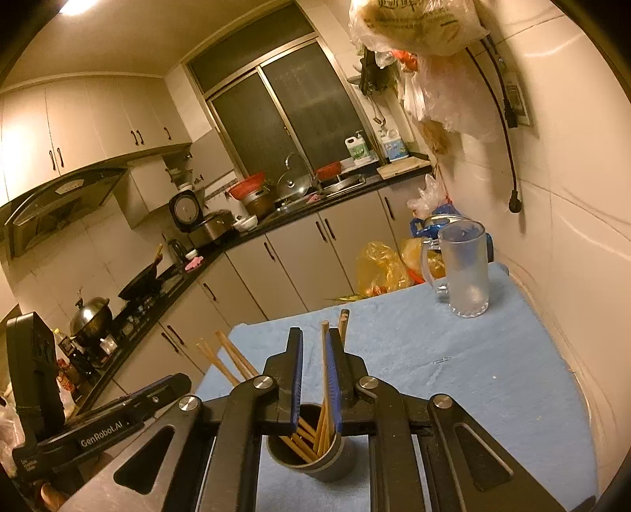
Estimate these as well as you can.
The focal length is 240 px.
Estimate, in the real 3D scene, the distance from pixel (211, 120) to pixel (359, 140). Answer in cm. 124.6 centimeters.
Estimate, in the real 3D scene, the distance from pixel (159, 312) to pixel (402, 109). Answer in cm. 165.9 centimeters.
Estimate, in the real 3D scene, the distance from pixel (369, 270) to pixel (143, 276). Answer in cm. 118.2 centimeters.
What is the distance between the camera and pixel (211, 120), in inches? 64.6 inches.
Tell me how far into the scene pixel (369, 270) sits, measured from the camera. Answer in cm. 76.1 centimeters.
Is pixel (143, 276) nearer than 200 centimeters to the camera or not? Yes.
